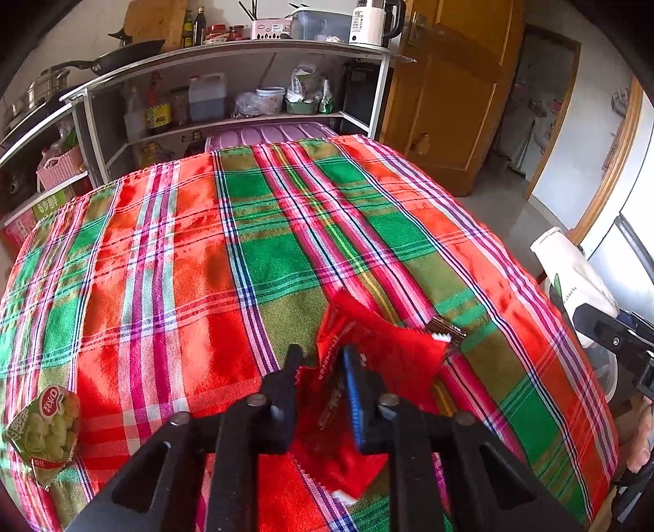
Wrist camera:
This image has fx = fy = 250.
In camera coordinates, pixel (292, 292) has a depth of 15.6 cm.
The distance of pixel (511, 354) from pixel (292, 292) is about 16.1 cm.
As for pixel (401, 211) and pixel (511, 354), the farther away is pixel (401, 211).
